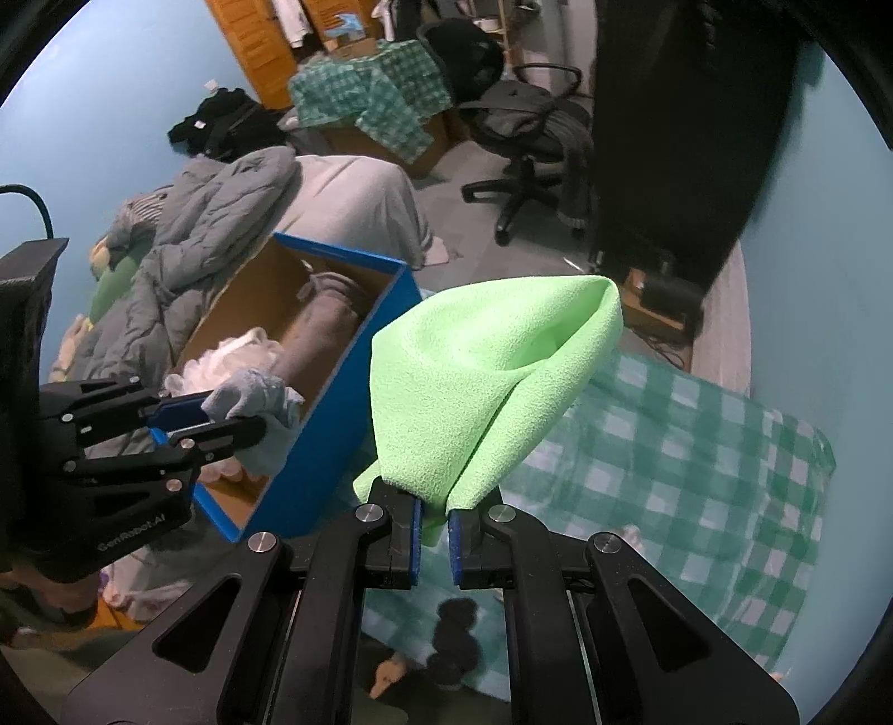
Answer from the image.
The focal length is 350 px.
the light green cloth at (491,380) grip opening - 0.057 metres
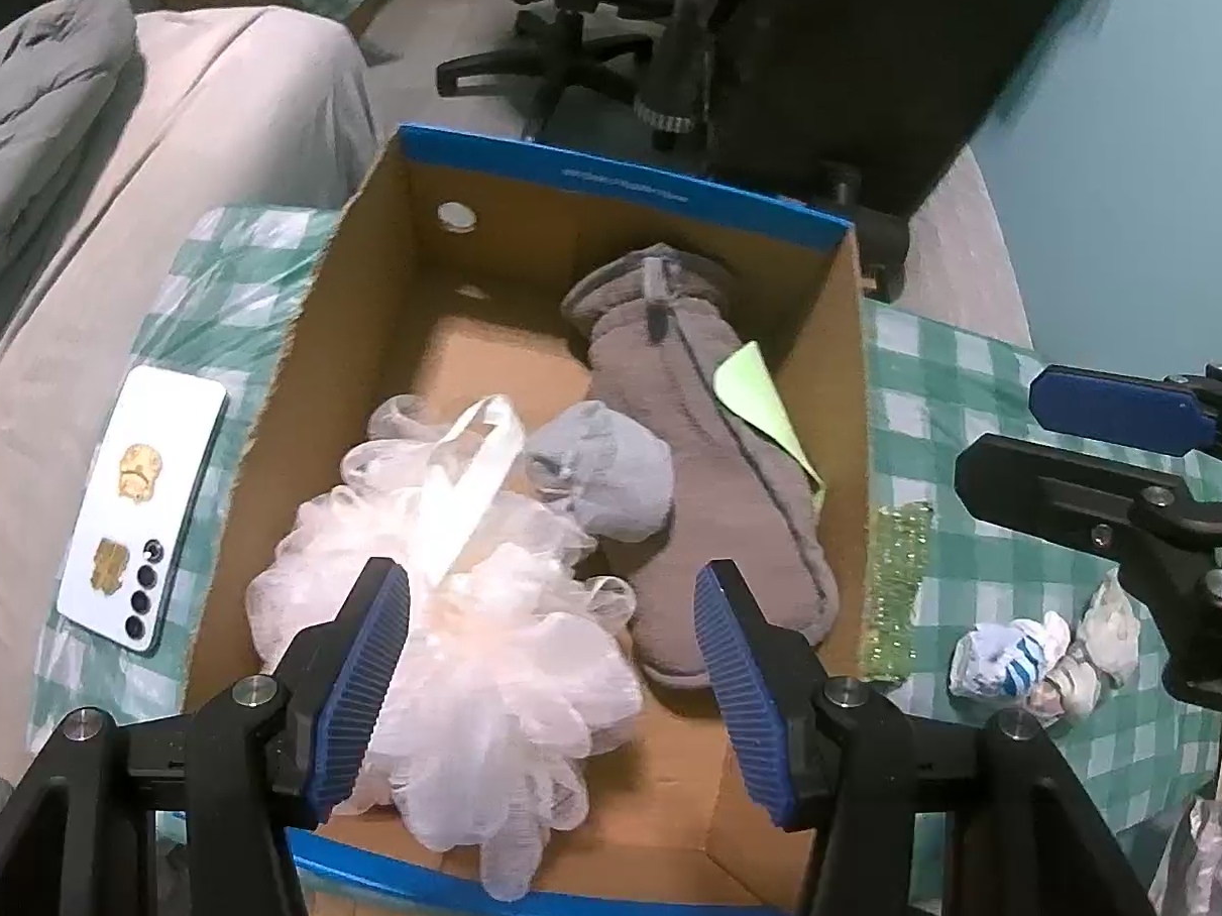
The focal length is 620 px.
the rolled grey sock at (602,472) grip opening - 0.063 metres
